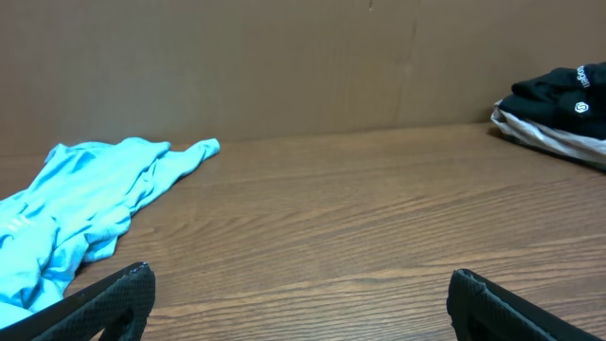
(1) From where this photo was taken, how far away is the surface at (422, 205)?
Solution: Approximately 43.1cm.
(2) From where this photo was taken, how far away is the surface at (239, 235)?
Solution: Approximately 36.8cm.
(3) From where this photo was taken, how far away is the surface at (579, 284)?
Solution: Approximately 31.1cm.
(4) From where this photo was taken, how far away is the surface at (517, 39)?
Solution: Approximately 65.2cm.
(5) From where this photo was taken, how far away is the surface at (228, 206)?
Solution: Approximately 42.0cm.
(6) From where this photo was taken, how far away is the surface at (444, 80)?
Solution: Approximately 66.1cm.
